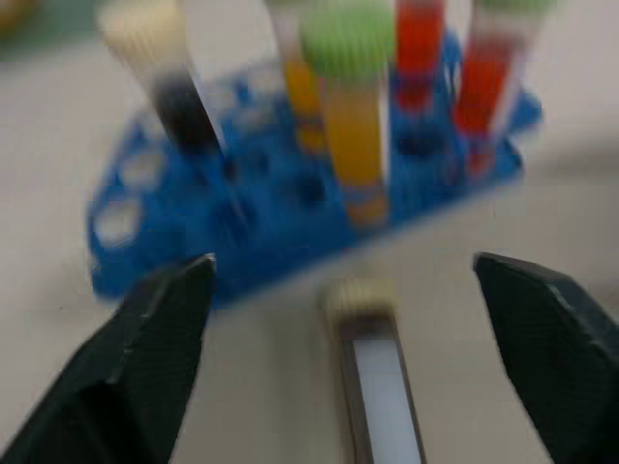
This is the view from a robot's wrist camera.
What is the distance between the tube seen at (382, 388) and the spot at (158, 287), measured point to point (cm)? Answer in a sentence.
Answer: As the crow flies, the tube seen at (382, 388) to the spot at (158, 287) is 11.3 cm.
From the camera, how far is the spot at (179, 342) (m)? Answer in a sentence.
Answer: Seen from the camera, the spot at (179, 342) lies at a depth of 0.076 m.
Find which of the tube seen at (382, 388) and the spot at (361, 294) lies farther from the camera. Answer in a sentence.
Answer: Between the spot at (361, 294) and the tube seen at (382, 388), the one that lies farther from the camera is the spot at (361, 294).
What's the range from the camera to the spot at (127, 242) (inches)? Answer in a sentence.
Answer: Seen from the camera, the spot at (127, 242) lies at a depth of 7.6 in.
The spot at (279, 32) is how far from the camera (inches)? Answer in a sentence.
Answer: The distance between the lens and the spot at (279, 32) is 7.1 in.
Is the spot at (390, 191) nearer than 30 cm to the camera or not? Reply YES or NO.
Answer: YES
